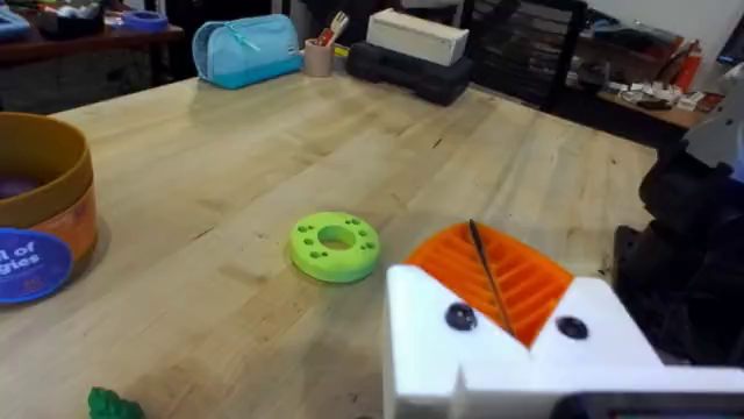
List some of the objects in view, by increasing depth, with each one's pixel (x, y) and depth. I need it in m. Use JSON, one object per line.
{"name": "orange plastic container", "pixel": [51, 153], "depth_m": 0.363}
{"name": "lime green ring", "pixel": [308, 251], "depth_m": 0.397}
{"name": "light blue pencil case", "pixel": [237, 54], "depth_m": 0.722}
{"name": "black plastic case", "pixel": [431, 82], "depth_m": 0.830}
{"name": "white cardboard box", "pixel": [413, 36], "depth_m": 0.858}
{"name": "blue tape roll", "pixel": [134, 20], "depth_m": 1.251}

